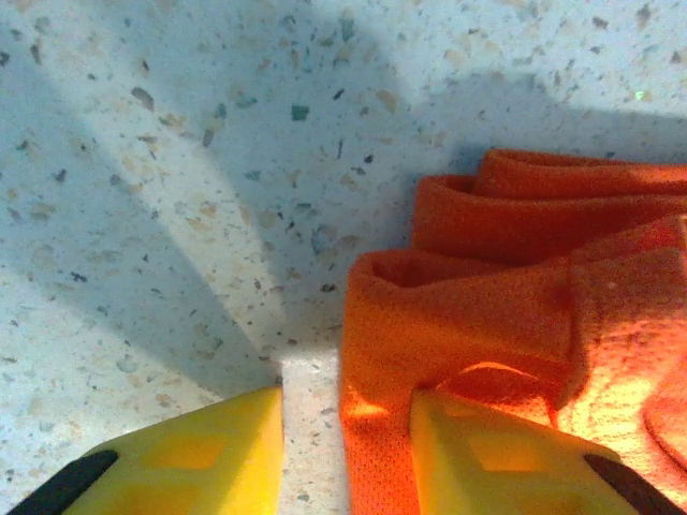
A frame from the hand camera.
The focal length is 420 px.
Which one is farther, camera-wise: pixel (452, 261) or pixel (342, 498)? pixel (342, 498)
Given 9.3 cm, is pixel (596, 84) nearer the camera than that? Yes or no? yes
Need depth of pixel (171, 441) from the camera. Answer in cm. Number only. 6.8
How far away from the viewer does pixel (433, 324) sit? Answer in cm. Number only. 7.3
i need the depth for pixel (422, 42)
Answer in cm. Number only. 6.8
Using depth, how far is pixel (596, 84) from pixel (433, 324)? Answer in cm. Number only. 5.1
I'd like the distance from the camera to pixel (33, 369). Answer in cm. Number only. 8.5
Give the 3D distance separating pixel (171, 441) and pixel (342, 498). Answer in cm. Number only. 5.6
